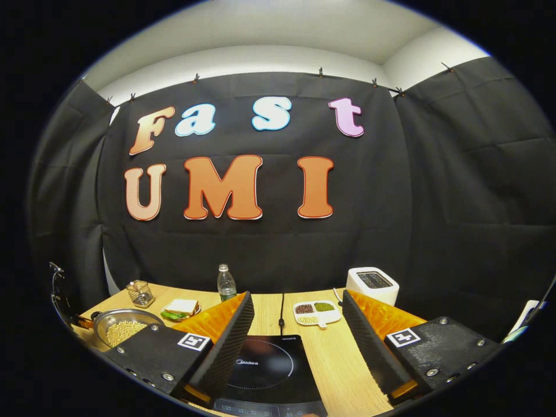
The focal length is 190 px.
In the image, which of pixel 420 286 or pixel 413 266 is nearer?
pixel 420 286

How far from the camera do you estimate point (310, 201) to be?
83.6cm

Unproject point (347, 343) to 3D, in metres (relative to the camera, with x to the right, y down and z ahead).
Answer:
(0.179, 0.416, 0.347)

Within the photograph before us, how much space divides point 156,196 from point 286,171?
66.1cm

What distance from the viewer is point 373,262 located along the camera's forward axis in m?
0.83

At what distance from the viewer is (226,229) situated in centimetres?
81.7

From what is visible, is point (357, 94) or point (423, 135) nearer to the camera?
point (423, 135)

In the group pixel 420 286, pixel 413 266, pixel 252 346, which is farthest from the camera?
pixel 413 266

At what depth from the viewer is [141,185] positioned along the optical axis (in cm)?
78.0

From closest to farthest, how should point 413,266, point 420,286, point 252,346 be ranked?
point 252,346 < point 420,286 < point 413,266

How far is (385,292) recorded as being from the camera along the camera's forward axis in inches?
15.30

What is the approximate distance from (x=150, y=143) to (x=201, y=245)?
685 millimetres

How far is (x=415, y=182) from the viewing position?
808mm

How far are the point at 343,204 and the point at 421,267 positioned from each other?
58.9 centimetres

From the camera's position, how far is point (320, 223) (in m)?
0.84

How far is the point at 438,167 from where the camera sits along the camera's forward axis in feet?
2.14

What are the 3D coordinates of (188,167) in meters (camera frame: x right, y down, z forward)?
(-0.423, -0.218, 0.784)

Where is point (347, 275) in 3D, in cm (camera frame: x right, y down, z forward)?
(34.5, 38.5, 83.9)

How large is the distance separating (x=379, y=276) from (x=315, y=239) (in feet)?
1.26

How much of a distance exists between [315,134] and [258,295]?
0.89 m

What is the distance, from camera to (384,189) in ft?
2.75

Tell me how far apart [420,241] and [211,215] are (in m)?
1.06
